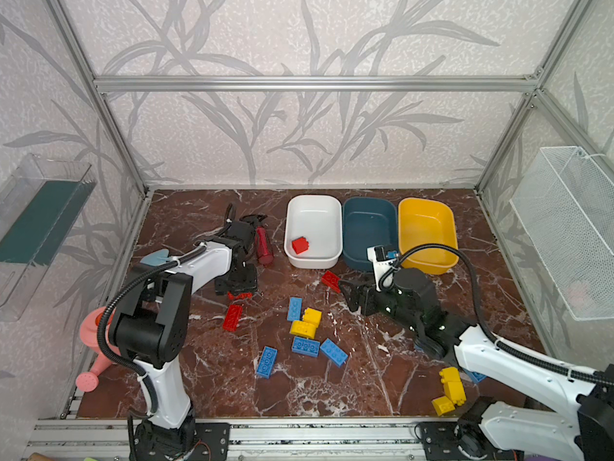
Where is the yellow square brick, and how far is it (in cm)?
(310, 314), 90.7 cm
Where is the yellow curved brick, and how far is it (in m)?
(307, 329), 0.895 m
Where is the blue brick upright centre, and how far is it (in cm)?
(295, 304), 95.6 cm
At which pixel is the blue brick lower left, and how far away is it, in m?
(265, 367), 0.832 m
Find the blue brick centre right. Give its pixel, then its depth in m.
(338, 355), 0.856 m
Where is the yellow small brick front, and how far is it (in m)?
(442, 405), 0.777 m
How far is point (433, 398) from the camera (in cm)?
80.7
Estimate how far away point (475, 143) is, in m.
1.143
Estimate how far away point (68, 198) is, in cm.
70.1
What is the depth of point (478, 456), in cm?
67.4
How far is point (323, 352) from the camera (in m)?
0.859
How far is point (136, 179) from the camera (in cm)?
121.6
